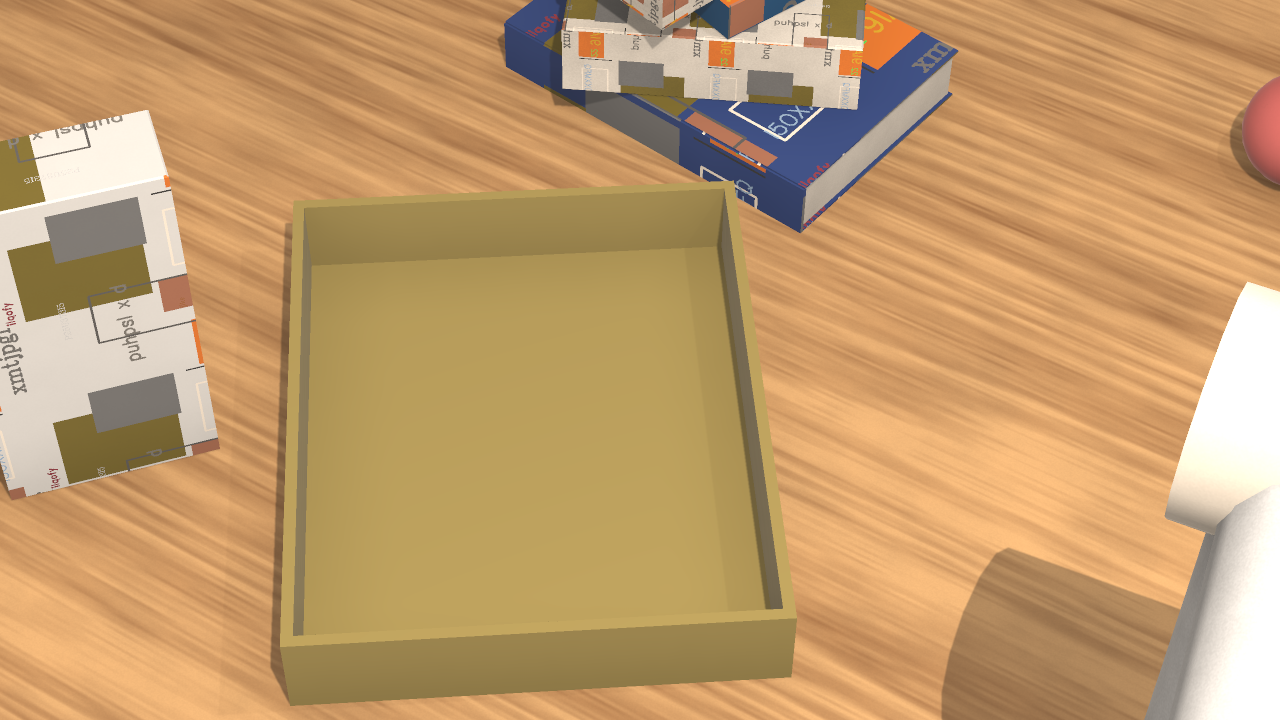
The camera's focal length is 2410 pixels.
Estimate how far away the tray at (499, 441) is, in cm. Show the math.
True span ≈ 20.3 cm
Edge pixels: (286, 453), (768, 426)
Span in the image = √((768 − 286)² + (453 − 426)²) = 483 px
Depth = focal length × true span ÷ span in the image = 2410 × 20.3 ÷ 483 = 101.3 cm
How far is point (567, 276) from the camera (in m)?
1.135
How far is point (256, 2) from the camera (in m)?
1.271
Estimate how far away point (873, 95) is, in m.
1.182
